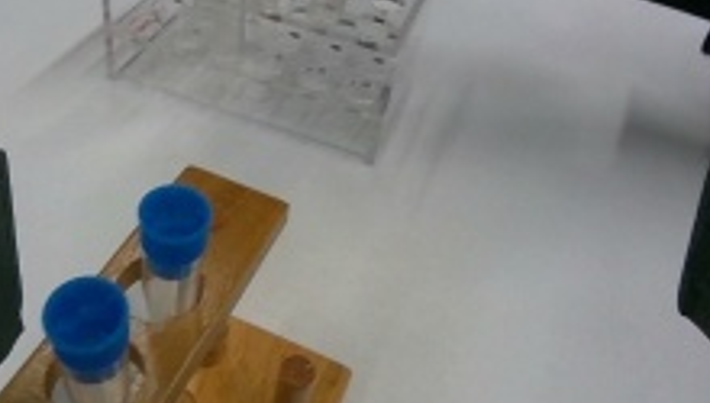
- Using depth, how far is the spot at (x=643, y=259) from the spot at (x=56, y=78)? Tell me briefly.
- It's about 312 mm.
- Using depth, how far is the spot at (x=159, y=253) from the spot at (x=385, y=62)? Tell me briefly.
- It's about 190 mm.
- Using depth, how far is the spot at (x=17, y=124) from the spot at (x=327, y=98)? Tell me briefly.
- It's about 159 mm.
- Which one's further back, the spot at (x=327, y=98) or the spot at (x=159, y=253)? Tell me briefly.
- The spot at (x=327, y=98) is farther.
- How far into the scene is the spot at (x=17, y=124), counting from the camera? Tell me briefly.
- It's roughly 335 mm from the lens.
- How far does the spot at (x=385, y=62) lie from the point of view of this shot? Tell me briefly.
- Around 317 mm.
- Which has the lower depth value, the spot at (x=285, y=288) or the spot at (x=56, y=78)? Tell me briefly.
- The spot at (x=285, y=288), it seems.
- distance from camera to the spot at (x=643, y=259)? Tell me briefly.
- Close to 345 mm.
